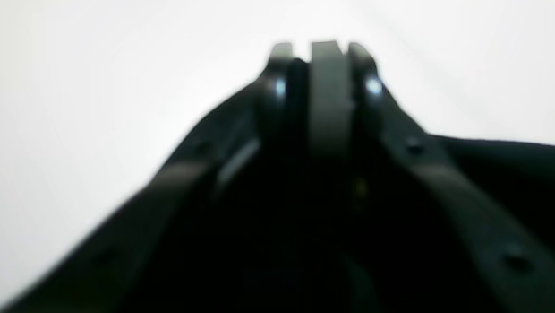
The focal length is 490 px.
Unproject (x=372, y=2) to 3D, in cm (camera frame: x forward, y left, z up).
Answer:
(33.9, -6.9, 11.1)

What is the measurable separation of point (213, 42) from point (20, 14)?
0.372 ft

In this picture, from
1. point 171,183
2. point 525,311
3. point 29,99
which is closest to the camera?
point 525,311

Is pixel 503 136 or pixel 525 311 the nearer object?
pixel 525 311

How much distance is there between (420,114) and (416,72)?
0.112 ft

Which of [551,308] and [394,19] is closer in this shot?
[551,308]

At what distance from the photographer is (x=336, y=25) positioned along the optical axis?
12.72 inches

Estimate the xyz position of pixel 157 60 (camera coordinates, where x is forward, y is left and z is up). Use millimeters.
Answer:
(288, 70, 57)

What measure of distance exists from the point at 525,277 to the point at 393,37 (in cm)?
28.7

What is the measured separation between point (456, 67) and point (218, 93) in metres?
0.163

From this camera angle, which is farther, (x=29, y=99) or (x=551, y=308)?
(x=29, y=99)

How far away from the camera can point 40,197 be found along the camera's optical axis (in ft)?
0.792

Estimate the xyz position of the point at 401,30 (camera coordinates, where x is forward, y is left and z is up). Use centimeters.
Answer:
(33.0, -8.8, 8.8)

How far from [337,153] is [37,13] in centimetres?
25.8

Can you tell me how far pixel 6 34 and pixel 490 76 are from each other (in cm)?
30.4

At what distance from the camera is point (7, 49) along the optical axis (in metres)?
0.277

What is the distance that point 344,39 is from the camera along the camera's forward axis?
319 millimetres

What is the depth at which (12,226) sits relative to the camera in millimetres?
233

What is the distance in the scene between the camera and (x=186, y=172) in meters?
0.084

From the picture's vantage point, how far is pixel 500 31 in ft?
1.132

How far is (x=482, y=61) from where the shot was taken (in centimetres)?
32.8

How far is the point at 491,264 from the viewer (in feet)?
0.207

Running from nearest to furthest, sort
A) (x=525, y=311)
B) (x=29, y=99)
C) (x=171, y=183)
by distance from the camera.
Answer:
1. (x=525, y=311)
2. (x=171, y=183)
3. (x=29, y=99)
